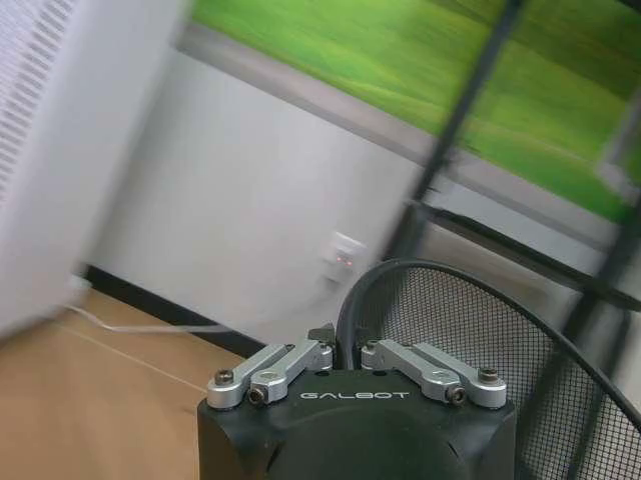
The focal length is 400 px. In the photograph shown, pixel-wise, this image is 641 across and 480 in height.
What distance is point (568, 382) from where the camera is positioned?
101.4 cm

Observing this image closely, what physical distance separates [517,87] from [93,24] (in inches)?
37.70

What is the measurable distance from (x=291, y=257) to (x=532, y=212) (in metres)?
0.662

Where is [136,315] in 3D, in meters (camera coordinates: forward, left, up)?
(1.045, 0.490, -0.185)

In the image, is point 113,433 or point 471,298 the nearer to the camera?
point 113,433

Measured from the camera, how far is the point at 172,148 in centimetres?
104.4

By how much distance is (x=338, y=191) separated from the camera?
1058 mm

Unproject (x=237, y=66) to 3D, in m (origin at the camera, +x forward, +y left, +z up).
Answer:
(1.017, 0.215, 0.466)

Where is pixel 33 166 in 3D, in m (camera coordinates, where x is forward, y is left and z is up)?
(0.561, 0.411, 0.114)

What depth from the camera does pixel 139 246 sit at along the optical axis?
3.525 ft

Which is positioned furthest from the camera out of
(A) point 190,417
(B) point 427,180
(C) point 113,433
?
(B) point 427,180

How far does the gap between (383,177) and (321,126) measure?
0.695 ft

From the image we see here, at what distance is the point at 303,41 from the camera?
3.308ft

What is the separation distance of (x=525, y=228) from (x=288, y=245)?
64.4 cm

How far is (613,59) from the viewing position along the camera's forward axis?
1007 mm

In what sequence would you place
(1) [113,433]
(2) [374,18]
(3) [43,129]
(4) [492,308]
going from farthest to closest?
(4) [492,308]
(2) [374,18]
(1) [113,433]
(3) [43,129]

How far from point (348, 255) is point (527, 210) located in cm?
50.0

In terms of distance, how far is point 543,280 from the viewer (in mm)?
1086

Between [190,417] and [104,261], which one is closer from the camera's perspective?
[190,417]

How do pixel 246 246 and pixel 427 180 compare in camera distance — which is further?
pixel 246 246

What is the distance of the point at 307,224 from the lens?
1070 millimetres

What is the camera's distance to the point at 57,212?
2.157 ft

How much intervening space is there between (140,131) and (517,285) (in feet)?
3.596
